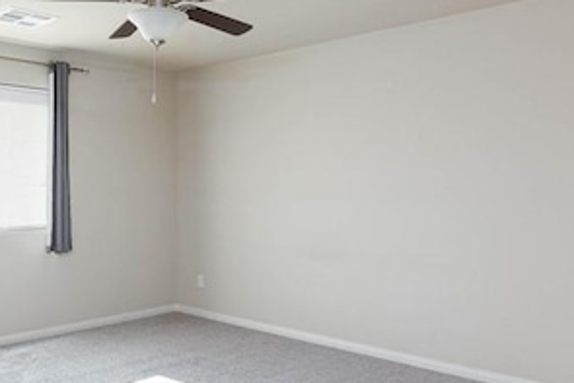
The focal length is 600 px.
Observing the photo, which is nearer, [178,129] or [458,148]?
[458,148]

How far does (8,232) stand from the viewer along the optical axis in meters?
4.75

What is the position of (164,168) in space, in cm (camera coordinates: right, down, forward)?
(-129, -24, 613)

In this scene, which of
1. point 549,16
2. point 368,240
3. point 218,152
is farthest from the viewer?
point 218,152

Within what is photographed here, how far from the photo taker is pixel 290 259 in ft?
17.8

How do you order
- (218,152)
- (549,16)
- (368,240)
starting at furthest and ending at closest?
(218,152) → (368,240) → (549,16)

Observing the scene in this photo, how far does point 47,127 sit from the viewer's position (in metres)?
5.03

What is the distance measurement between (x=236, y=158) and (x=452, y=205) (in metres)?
2.10

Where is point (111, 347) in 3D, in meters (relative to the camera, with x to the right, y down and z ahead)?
(-1.44, 1.28, 4.75)

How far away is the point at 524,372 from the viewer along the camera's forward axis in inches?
168

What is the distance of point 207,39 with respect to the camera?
191 inches

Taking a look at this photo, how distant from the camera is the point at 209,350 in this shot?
4.79 m

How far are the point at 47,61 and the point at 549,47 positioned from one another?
381 centimetres

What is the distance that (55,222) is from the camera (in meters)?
5.00

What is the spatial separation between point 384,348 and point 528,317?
1.10 meters

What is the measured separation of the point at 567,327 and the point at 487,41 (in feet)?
6.32

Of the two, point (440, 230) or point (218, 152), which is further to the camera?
point (218, 152)

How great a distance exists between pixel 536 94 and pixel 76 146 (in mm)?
3656

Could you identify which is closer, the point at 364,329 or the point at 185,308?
the point at 364,329

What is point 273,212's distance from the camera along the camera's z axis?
554cm

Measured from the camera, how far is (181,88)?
245 inches

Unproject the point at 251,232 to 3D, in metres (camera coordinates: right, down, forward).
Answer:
(-0.36, 0.39, 5.69)

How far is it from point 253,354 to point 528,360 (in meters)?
1.89
